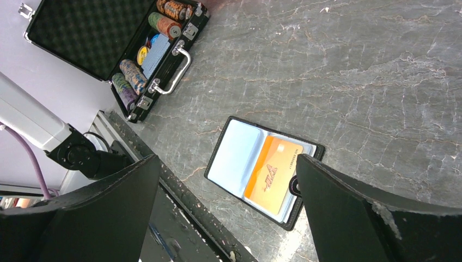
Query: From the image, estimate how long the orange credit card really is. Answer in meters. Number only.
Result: 0.085
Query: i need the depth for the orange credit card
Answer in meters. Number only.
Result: 0.288
